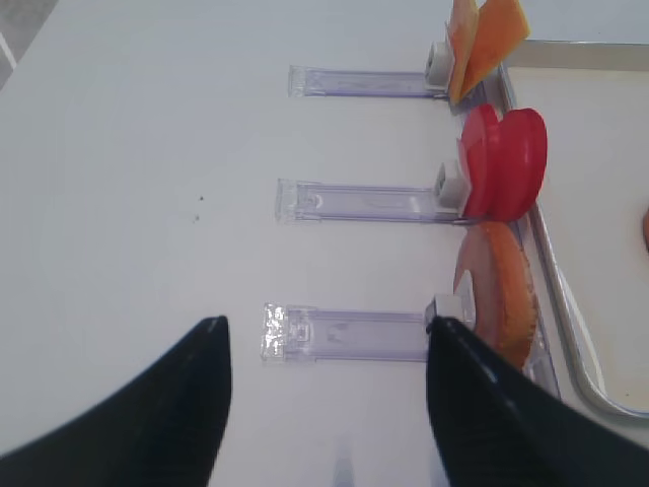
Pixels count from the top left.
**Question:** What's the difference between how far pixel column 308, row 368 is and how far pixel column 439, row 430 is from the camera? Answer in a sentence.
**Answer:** Subtracting the depth of pixel column 439, row 430 from that of pixel column 308, row 368 gives 21.4 cm.

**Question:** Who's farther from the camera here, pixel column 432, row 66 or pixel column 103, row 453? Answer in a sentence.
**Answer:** Of pixel column 432, row 66 and pixel column 103, row 453, the one farther from the camera is pixel column 432, row 66.

